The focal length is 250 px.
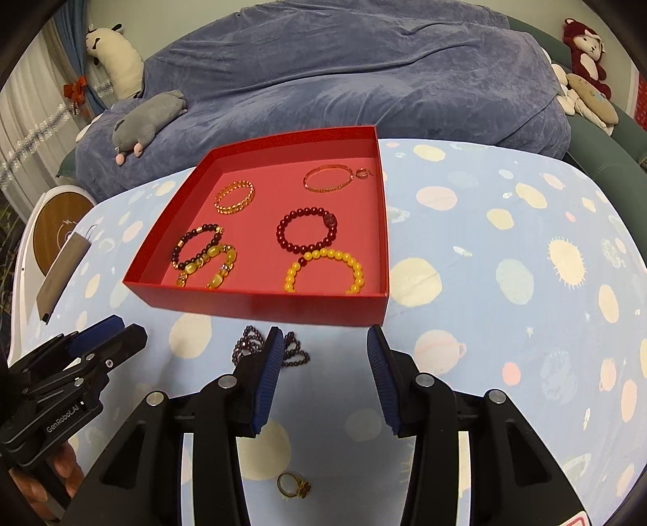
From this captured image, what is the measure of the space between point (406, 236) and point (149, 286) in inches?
9.41

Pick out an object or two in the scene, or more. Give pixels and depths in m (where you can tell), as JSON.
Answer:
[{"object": "red open box", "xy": [259, 308], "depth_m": 0.177}, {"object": "gold ring", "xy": [293, 486]}, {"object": "dark purple bead string", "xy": [294, 353]}]

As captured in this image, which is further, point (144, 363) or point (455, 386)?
point (144, 363)

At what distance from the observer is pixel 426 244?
219 millimetres

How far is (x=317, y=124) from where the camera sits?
0.679m

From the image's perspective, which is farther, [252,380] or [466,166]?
[466,166]

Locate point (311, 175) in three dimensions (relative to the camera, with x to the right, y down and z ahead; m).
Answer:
(-0.017, -0.124, 0.305)

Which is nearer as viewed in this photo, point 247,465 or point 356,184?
point 247,465

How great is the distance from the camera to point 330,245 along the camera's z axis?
9.17 inches

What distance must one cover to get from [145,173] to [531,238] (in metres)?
1.188

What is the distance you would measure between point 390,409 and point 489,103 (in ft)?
3.108

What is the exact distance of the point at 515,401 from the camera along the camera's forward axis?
0.128 metres

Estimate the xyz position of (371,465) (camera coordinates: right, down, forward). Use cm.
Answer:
(3.1, 12.7, 12.8)

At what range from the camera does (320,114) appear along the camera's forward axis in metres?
0.663

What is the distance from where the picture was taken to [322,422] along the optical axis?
0.150 metres

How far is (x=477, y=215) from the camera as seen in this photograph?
0.754 feet

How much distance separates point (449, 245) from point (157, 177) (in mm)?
1052

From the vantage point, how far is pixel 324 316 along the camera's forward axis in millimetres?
175
